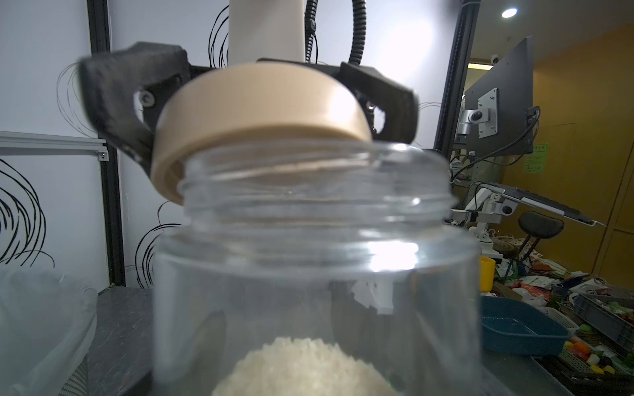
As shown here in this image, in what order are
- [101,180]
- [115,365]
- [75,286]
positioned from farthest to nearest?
1. [101,180]
2. [115,365]
3. [75,286]

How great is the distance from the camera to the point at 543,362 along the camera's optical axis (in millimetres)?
553

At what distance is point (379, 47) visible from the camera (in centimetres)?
63.6

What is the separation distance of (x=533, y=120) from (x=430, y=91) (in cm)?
27.3

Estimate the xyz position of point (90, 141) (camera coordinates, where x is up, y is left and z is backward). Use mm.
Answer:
(153, 614, -603)

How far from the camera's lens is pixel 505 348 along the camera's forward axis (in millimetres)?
553

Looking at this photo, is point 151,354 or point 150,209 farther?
point 150,209

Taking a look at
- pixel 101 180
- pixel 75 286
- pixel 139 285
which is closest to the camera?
pixel 75 286

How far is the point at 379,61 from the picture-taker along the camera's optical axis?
643 millimetres

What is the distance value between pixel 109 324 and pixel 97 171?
406 mm

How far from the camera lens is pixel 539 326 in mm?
634

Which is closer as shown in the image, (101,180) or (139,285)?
(101,180)

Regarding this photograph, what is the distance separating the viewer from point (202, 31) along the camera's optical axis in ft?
2.061

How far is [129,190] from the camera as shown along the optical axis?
707 mm

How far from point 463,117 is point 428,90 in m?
0.127

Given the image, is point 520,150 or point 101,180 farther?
point 101,180

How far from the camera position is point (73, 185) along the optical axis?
0.593 m

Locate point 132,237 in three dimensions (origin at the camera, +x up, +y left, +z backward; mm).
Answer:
(-114, 606, -734)

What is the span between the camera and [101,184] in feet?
2.194

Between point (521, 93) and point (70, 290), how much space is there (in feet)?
2.710

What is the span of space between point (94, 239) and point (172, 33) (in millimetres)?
613

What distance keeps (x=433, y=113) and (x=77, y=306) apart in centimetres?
82.4

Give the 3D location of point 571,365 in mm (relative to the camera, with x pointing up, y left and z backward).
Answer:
(-386, -642, -550)
